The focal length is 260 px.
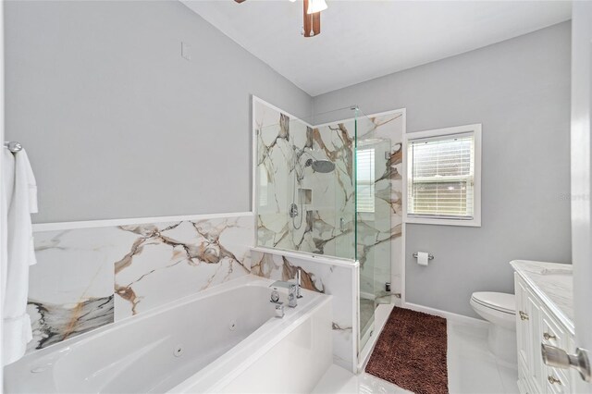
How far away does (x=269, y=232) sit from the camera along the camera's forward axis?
251 centimetres

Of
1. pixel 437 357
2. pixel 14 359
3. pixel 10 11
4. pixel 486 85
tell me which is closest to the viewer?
pixel 14 359

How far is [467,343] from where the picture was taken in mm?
2143

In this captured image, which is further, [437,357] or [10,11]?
[437,357]

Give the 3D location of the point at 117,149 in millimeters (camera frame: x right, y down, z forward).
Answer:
(-1056, -281, 1522)

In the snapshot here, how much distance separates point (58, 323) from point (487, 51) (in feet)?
12.1

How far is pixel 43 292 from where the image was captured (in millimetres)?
1264

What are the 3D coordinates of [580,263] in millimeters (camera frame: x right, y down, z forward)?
(604, 140, 548)

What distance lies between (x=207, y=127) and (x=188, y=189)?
515 millimetres

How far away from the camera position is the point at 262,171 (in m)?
2.49

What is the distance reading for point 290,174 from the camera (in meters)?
2.67

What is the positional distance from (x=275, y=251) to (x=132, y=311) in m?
1.08

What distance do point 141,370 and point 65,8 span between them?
6.55 feet

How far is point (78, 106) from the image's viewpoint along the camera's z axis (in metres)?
1.38

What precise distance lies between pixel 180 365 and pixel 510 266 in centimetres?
273

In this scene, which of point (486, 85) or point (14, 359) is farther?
point (486, 85)

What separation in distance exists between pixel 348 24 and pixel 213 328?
8.50 feet

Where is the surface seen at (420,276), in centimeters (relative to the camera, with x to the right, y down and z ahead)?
(129, 82, 268)

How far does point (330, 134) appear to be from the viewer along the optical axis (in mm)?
2549

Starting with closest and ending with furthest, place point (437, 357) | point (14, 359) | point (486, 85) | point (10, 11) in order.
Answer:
point (14, 359) < point (10, 11) < point (437, 357) < point (486, 85)

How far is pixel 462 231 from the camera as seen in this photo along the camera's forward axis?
2.47 meters

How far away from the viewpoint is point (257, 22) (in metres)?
2.10

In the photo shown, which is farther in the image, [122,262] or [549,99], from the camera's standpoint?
[549,99]
